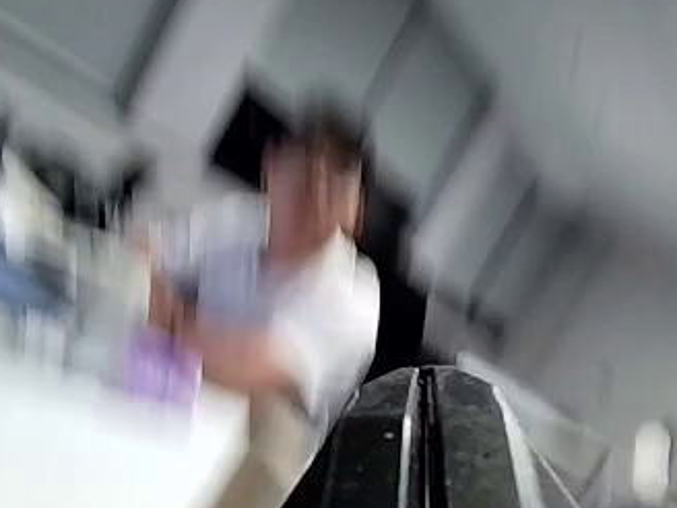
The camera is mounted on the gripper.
What's the range from the camera to the surface at 27,358?
a) 388 mm
b) 793 mm
Answer: b
So how far away from us is the surface at 300,263 in this picture?
a) 1173 mm
b) 413 mm
c) 696 mm
Answer: a
What's the distance between the surface at 525,500 and the surface at 27,358?
a) 221 mm
b) 114 mm
c) 838 mm
d) 430 mm
Answer: c
Could you check if the surface at 374,395 is closer to the camera than 62 mm?
a) Yes
b) No
Answer: b
Give me the range from the camera to the surface at 525,500.
a) 59 mm
b) 39 mm
Answer: a
Would you say the surface at 498,411 is behind the surface at 294,265, depth-wise, from the camera's view?
a) No
b) Yes
Answer: a
From where this photo was taken, how far away is the surface at 254,385?
a) 663 mm
b) 1040 mm
Answer: b
Let me check the distance from the surface at 294,265 to the surface at 300,263. A rough figure will do.
Answer: 12 mm
